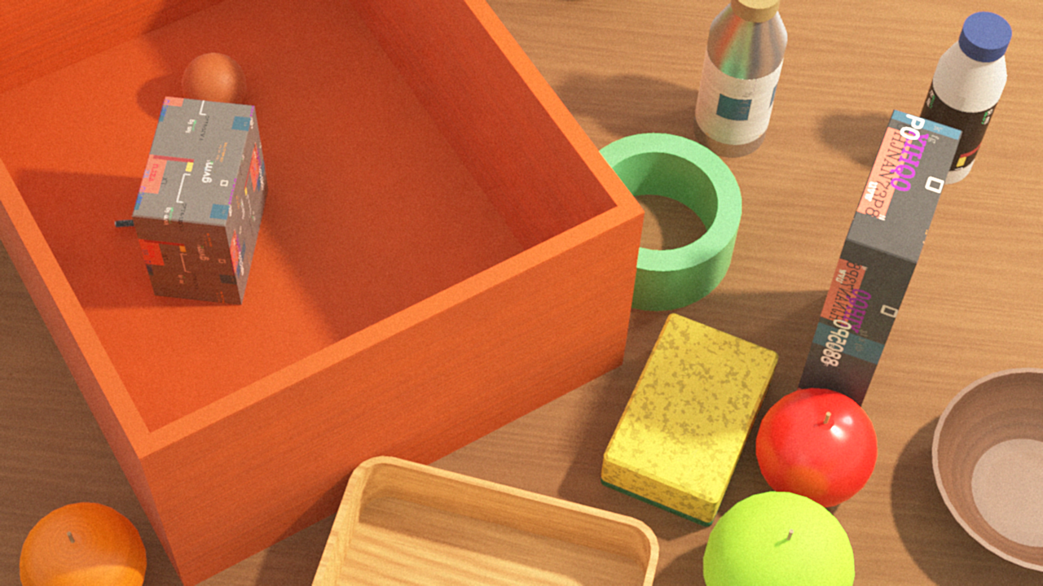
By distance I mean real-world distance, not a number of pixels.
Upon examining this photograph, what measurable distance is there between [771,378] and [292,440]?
1.000ft

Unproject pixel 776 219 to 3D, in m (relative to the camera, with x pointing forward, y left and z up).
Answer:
(1.185, -0.168, 0.049)

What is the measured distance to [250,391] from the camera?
915mm

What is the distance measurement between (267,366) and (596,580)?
245mm

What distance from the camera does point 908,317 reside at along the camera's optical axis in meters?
1.147

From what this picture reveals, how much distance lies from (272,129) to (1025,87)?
20.53 inches

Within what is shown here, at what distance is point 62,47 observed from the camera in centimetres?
121.8

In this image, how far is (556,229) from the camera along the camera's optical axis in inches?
42.88

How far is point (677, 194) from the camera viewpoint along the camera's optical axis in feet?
3.887

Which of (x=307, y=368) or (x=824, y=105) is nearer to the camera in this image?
(x=307, y=368)

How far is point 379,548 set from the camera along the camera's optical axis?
3.450 feet

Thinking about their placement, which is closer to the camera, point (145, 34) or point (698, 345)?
point (698, 345)

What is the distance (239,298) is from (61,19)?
237 mm

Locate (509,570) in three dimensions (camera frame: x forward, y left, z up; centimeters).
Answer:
(104.6, 0.7, -16.2)

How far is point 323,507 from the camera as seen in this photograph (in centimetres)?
105.1

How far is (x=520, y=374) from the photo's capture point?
3.462 feet
